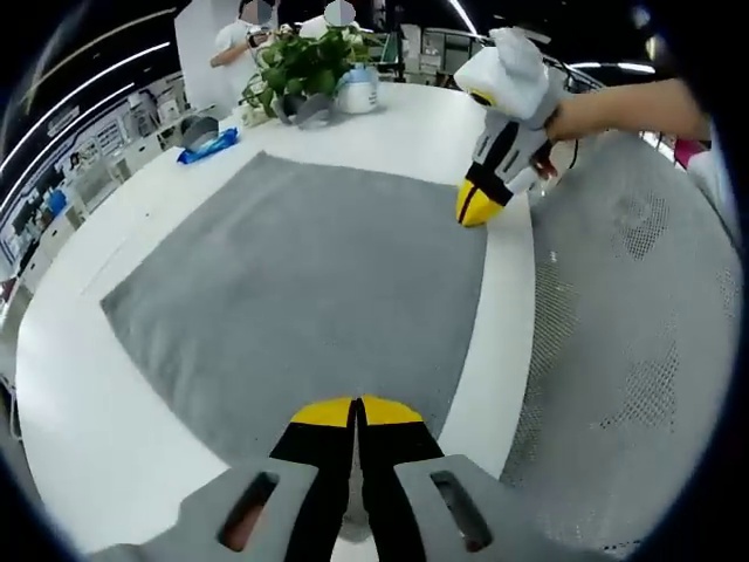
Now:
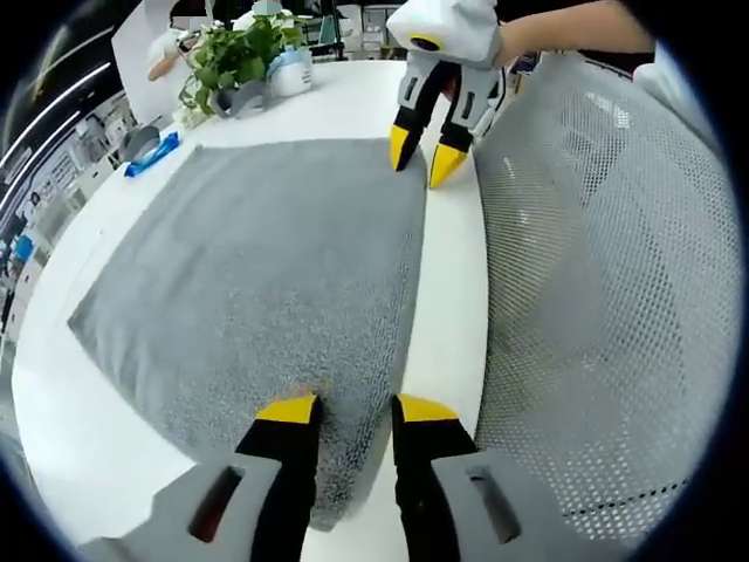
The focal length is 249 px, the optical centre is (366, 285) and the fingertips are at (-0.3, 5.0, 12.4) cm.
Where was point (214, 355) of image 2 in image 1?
[263, 372]
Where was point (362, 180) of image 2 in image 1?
[429, 227]
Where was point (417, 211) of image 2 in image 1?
[476, 269]
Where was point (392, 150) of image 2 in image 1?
[458, 201]
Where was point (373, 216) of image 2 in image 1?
[438, 267]
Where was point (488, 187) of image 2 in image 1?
[541, 255]
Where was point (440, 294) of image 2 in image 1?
[488, 351]
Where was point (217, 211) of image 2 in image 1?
[279, 226]
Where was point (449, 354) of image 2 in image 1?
[488, 405]
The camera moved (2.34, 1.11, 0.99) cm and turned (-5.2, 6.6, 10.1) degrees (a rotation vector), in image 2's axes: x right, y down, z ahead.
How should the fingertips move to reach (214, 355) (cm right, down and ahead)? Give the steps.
Match in image 1: (263, 372)
Lens distortion: too large to triangulate
Depth by eye ≈ 13.5 cm
Right of the camera ≈ -9.9 cm
Down from the camera ≈ 4.6 cm
From the fingertips = (right, down, depth) - fingertips = (-9.9, 4.6, 13.5) - (-0.3, 5.0, 12.4) = (-9.6, -0.4, 1.1) cm
Between the fingers? no
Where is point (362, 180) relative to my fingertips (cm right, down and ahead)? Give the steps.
Match in image 1: (429, 227)
Lens distortion: too large to triangulate
Depth by eye ≈ 22.6 cm
Right of the camera ≈ -0.5 cm
Down from the camera ≈ -10.1 cm
From the fingertips = (right, down, depth) - fingertips = (-0.5, -10.1, 22.6) - (-0.3, 5.0, 12.4) = (-0.2, -15.1, 10.2) cm
Between the fingers? no
